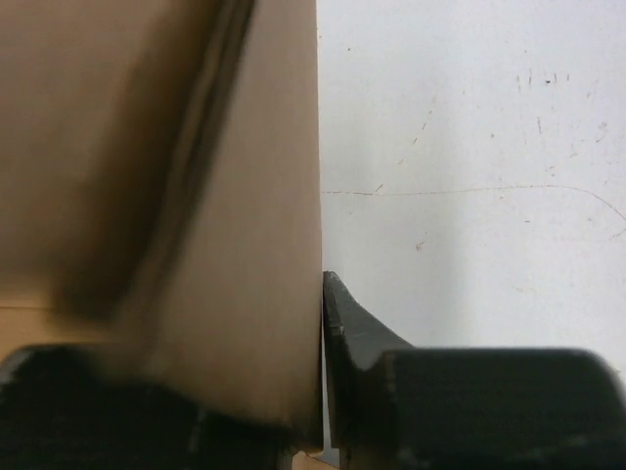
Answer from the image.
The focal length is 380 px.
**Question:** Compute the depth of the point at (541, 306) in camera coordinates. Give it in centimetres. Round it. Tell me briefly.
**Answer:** The point at (541, 306) sits about 19 cm away.

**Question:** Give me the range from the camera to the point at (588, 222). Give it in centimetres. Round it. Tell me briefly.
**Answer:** Depth: 20 cm.

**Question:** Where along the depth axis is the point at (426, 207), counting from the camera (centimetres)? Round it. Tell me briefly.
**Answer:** Close to 20 cm.

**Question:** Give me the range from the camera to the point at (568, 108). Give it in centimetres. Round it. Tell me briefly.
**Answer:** Approximately 21 cm.

